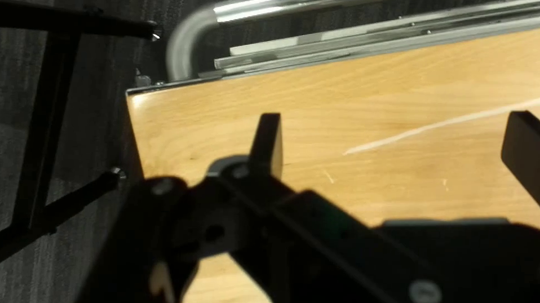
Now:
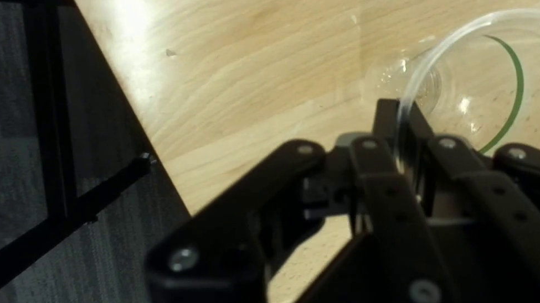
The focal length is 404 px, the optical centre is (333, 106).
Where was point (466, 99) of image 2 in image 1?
hidden
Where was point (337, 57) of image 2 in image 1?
hidden
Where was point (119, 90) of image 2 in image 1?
[108, 103]
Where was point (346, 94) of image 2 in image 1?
hidden
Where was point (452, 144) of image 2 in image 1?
on the gripper
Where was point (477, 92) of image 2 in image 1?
hidden
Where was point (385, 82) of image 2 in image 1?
hidden
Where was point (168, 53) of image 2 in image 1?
hidden
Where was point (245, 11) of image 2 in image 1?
hidden
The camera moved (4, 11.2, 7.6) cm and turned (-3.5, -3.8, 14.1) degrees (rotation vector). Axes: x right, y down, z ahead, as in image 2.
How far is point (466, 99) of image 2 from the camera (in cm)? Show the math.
In image 1: hidden, so can't triangulate
Depth by eye: about 25.6 cm
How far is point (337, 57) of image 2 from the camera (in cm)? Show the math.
In image 1: hidden, so can't triangulate
Depth by eye: about 25.3 cm
